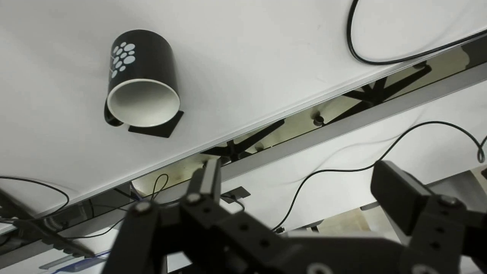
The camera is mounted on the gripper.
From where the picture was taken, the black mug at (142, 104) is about 0.36 m away.
